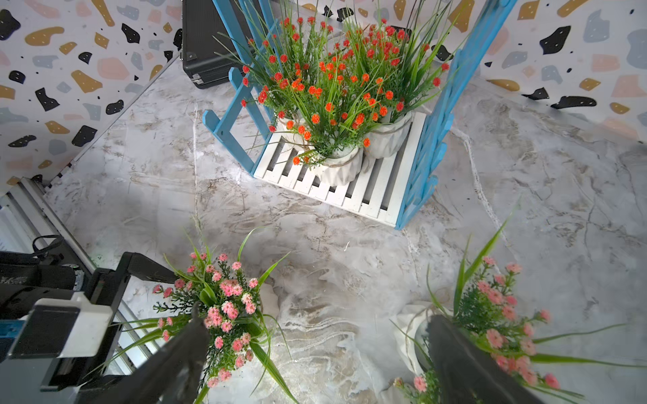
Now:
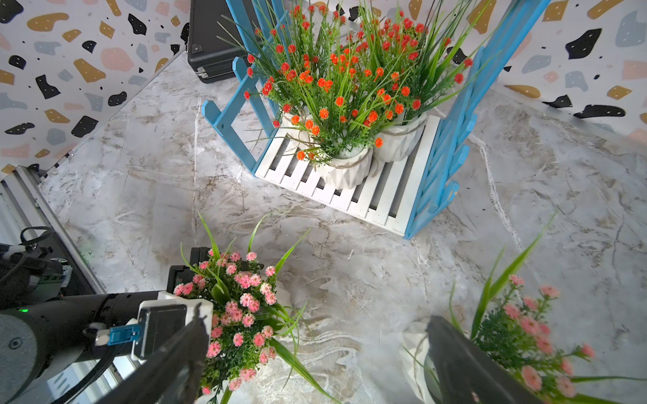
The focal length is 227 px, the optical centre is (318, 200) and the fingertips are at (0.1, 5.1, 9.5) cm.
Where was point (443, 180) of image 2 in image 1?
[425, 175]
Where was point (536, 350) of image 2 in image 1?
[503, 318]
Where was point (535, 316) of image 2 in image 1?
[504, 290]
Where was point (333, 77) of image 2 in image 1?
[322, 84]
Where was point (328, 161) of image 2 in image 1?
[322, 161]
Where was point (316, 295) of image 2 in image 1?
[316, 285]
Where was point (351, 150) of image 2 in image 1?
[343, 150]
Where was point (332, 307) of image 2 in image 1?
[331, 295]
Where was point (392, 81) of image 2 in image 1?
[376, 86]
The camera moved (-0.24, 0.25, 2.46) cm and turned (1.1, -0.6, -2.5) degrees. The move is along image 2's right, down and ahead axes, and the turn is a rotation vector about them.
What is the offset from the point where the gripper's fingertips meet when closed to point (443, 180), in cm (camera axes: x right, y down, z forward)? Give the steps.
In image 1: (425, 175)
Lens distortion: small
Corrected for the turn = (425, 175) rotated by (-1.1, 0.6, 2.5) degrees = (429, 184)
Parallax in x = 429 − 443 = -14 px
Pixels from centre = 429 − 318 = 111 px
Depth = (focal length × move right − pixels from centre × move ahead) / parallax = (227 × (-0.24) − 111 × 2.46) / (-14) = (-54.48 − 273.06) / (-14) = -327.54 / (-14) = 23.4 cm
Right of the camera ≈ 12.9 cm
Down from the camera ≈ -1.9 cm
Offset = (right, down, depth) − fingertips = (12.9, -1.9, 23.4) − (0.1, 5.1, 9.5) = (12.8, -7.0, 13.9) cm
If I closed now, would that point be between the fingertips? no
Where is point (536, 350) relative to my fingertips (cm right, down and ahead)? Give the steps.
In image 1: (503, 318)
Lens distortion: small
Corrected for the turn = (503, 318) rotated by (-1.1, 0.6, 2.5) degrees = (503, 333)
Parallax in x = 503 − 536 = -33 px
Pixels from centre = 503 − 318 = 185 px
Depth = (focal length × move right − pixels from centre × move ahead) / parallax = (227 × (-0.24) − 185 × 2.46) / (-33) = (-54.48 − 455.1) / (-33) = -509.58 / (-33) = 15.4 cm
Right of the camera ≈ 14.8 cm
Down from the camera ≈ 9.5 cm
Offset = (right, down, depth) − fingertips = (14.8, 9.5, 15.4) − (0.1, 5.1, 9.5) = (14.7, 4.4, 5.9) cm
If I closed now, would that point be between the fingertips? no
